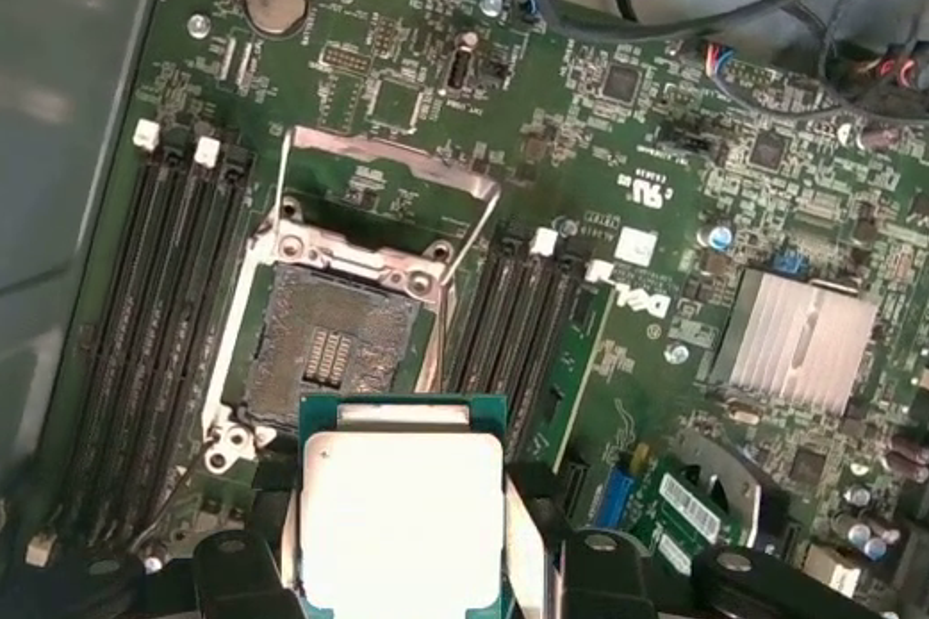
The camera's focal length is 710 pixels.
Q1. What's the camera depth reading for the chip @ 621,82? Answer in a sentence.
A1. The depth is 9.9 inches.

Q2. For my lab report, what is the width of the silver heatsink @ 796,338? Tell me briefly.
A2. 1.9 inches or so.

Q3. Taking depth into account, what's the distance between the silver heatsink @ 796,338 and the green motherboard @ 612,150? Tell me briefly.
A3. About 3.6 inches.

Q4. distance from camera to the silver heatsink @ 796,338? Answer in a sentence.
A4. It's 9.7 inches away.

